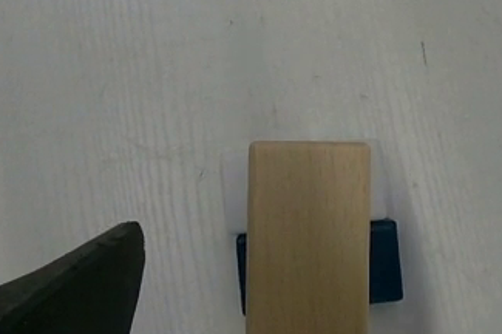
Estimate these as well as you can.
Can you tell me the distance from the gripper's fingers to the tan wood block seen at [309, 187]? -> ~1.2 centimetres
